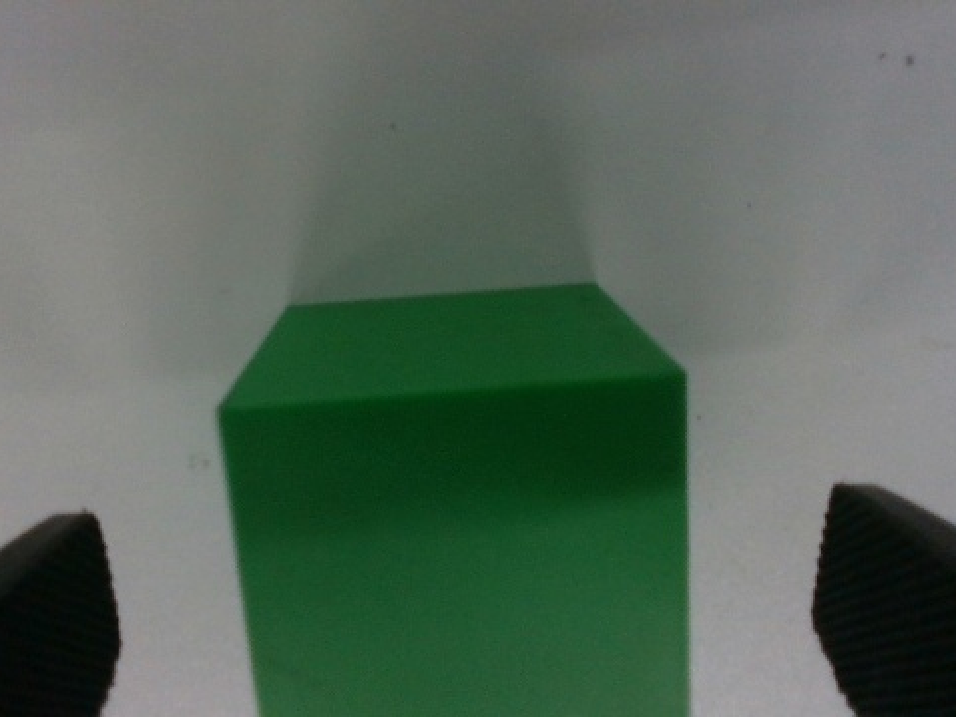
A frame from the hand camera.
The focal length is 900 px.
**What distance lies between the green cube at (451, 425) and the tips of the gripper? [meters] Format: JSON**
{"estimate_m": 0.040}

